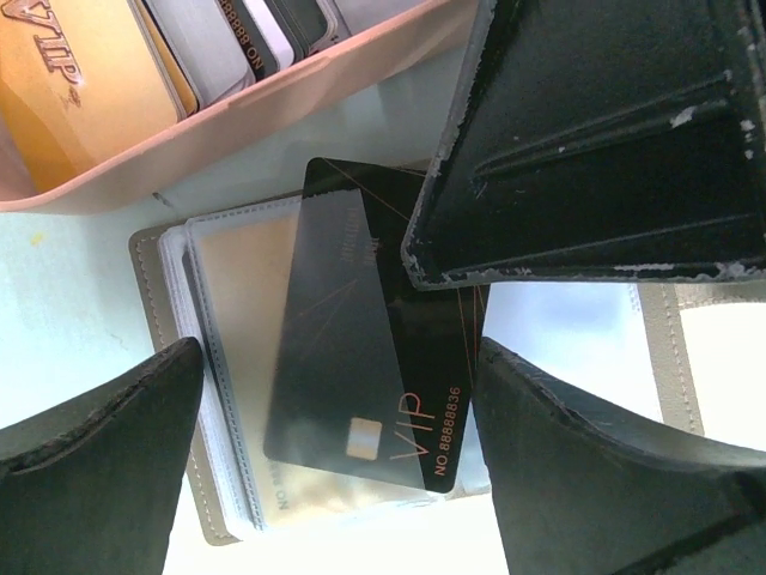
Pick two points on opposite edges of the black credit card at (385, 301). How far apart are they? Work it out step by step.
Actual span ≈ 8.6 cm
Endpoints: (359, 476), (406, 170)
Span in pixels = √((406 − 359)² + (476 − 170)²) = 310 px
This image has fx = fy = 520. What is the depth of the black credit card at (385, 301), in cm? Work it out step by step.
Depth = focal length × actual span ÷ span in pixels = 520 × 8.6 ÷ 310 = 14.4 cm
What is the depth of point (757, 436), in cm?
16.0
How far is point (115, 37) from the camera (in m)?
0.13
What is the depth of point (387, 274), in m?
0.14
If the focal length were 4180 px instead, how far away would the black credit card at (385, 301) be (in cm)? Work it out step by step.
Depth = focal length × actual span ÷ span in pixels = 4180 × 8.6 ÷ 310 = 116.0 cm
